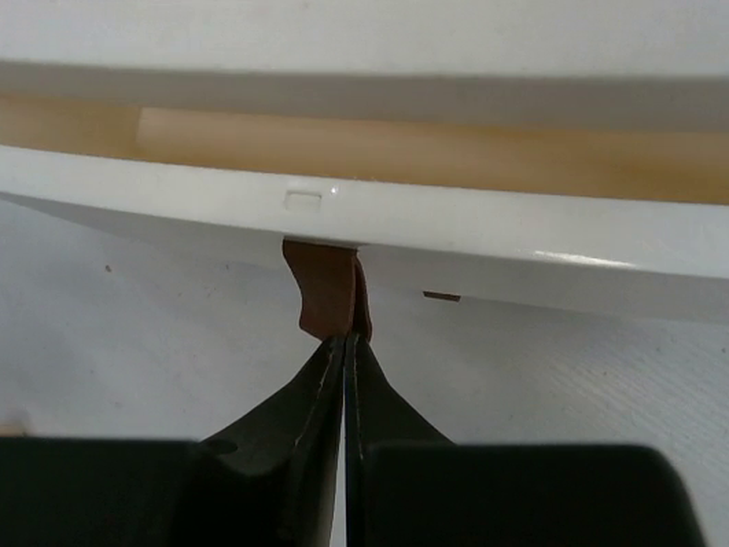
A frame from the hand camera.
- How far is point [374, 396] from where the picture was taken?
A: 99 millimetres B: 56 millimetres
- A
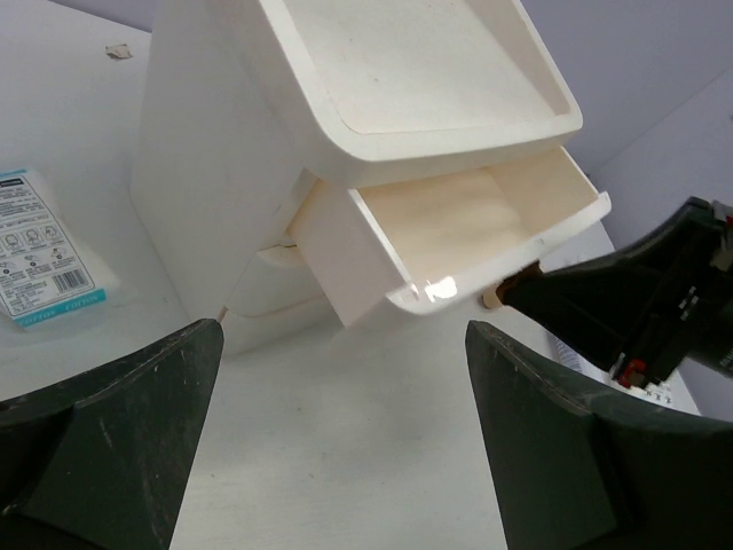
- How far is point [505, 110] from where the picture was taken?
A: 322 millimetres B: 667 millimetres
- A
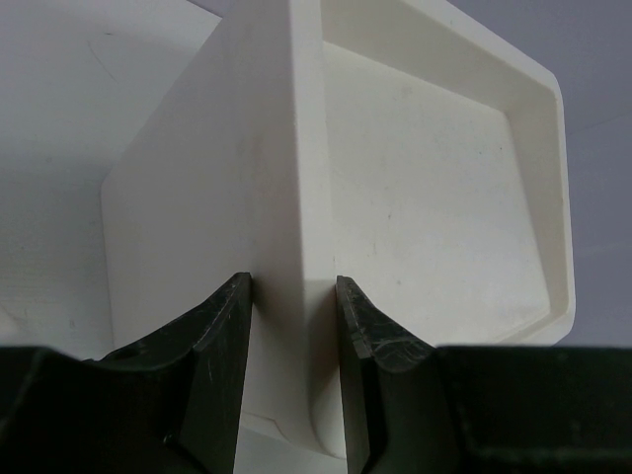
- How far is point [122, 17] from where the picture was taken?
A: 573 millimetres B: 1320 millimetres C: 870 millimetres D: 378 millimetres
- D
